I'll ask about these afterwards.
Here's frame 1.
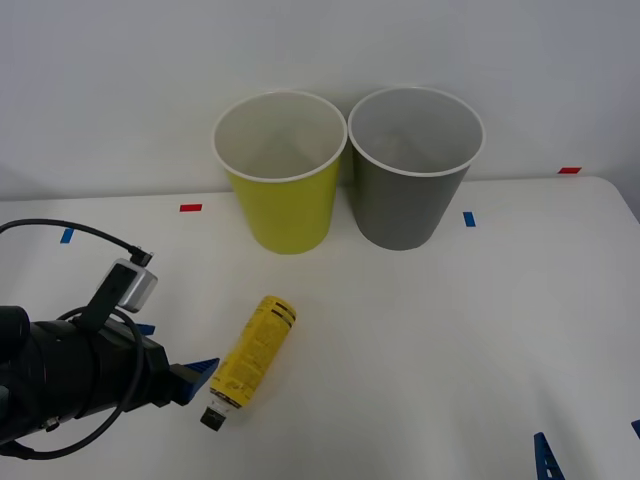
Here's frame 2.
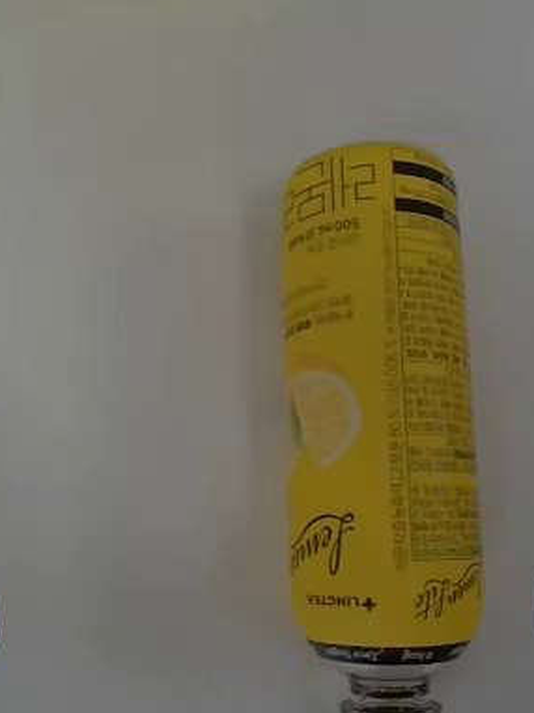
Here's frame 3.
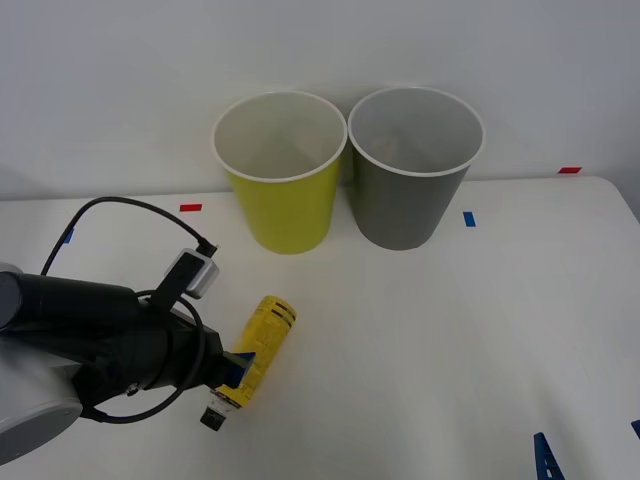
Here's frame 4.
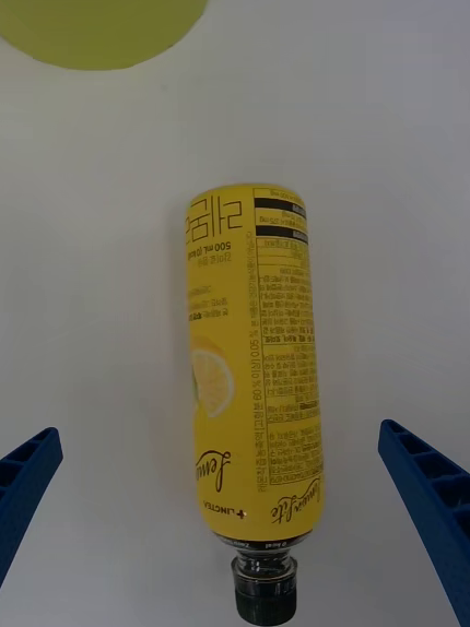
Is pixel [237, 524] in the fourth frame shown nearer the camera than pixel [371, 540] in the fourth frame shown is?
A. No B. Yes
B.
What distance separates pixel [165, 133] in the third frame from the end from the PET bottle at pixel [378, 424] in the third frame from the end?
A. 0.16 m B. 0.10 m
A.
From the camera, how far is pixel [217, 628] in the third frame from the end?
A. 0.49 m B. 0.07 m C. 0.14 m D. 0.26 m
D.
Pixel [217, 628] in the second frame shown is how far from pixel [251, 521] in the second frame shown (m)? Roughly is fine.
0.04 m.
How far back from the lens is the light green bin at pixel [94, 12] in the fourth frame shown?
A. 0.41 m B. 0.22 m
B.
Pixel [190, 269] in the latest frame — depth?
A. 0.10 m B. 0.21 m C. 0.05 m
B.
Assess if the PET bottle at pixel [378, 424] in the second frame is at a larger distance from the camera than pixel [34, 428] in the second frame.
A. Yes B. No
B.
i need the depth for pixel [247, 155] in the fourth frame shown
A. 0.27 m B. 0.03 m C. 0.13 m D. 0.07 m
A.
